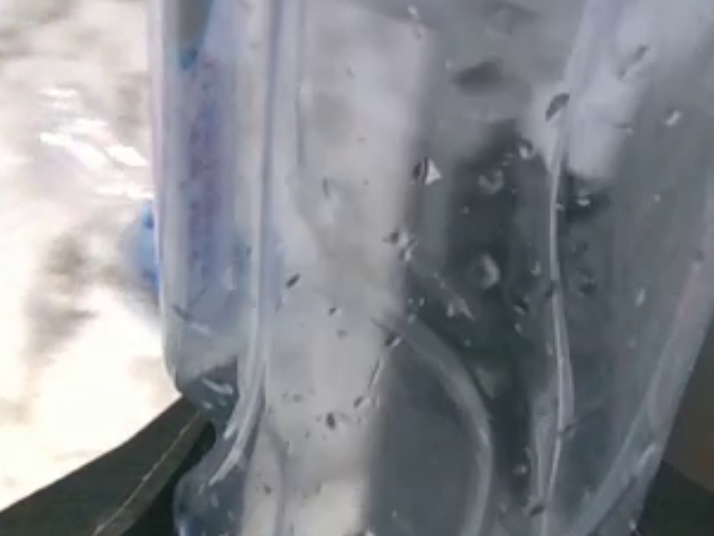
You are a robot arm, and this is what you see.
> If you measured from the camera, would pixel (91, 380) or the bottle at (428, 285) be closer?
The bottle at (428, 285)
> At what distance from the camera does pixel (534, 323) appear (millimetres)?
87 millimetres
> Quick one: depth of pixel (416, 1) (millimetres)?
74 millimetres
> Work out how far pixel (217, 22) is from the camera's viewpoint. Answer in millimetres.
77 millimetres
